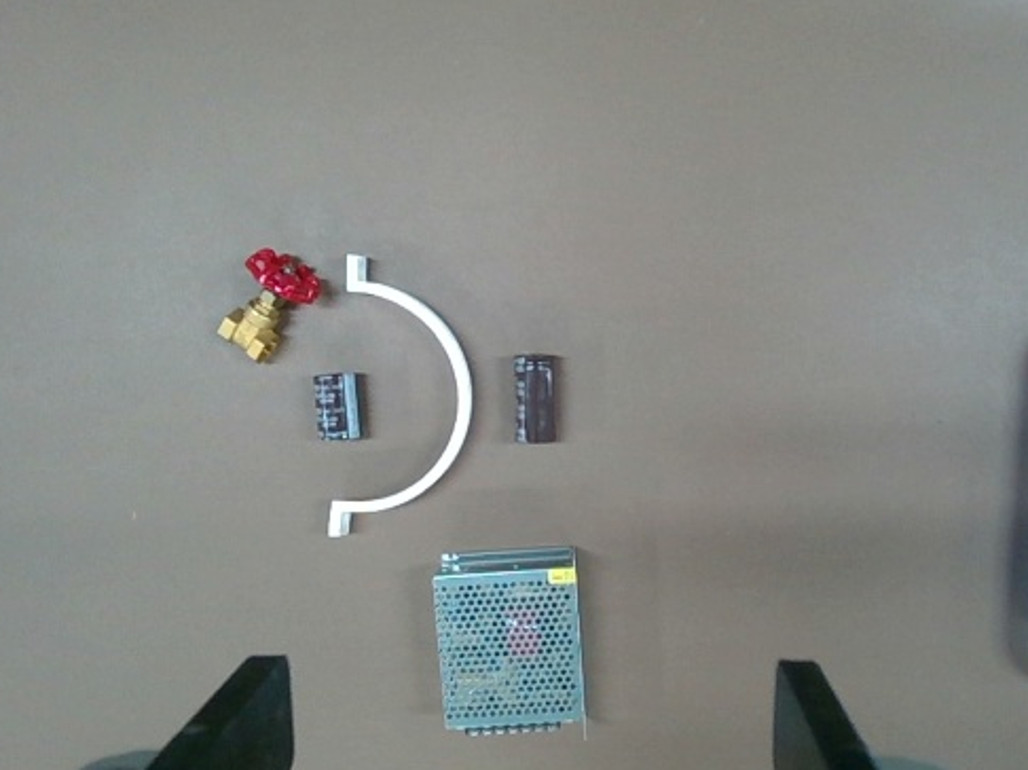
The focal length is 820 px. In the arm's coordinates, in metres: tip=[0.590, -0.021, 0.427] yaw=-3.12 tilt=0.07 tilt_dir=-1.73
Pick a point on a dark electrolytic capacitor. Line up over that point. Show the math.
Dark electrolytic capacitor: at (531, 369)
Going straight down, the gripper lands at: (563, 470)
Gap right in the image ≈ -0.020 m
Gap up in the image ≈ 0.074 m
Image right, in the arm's axes = (cos(yaw), sin(yaw)) = (cos(-3.12), sin(-3.12)) = (-1.000, -0.022)
Image up, in the arm's axes = (-sin(yaw), cos(yaw)) = (0.022, -1.000)
Move = gap right * image right + gap up * image up = -0.020 * (-1.000, -0.022) + 0.074 * (0.022, -1.000) = (0.022, -0.074) m
Goal = tip + move = (0.590, -0.021) + (0.022, -0.074) = (0.612, -0.095) m
Length of the move = sqrt(0.022^2 + (-0.074)^2) = 0.077 m
Lined up to begin with (within 0.02 m)? 0.077 >= 0.02, so no
